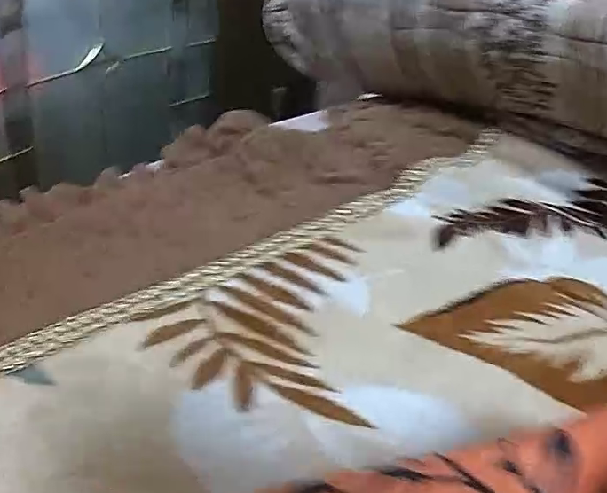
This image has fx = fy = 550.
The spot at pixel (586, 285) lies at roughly thirty-one centimetres from the camera.
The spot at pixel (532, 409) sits twenty-three centimetres from the camera.
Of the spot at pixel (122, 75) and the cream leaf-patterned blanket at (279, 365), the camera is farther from the spot at pixel (122, 75).
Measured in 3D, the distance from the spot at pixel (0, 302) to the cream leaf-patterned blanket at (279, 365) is fifteen centimetres.
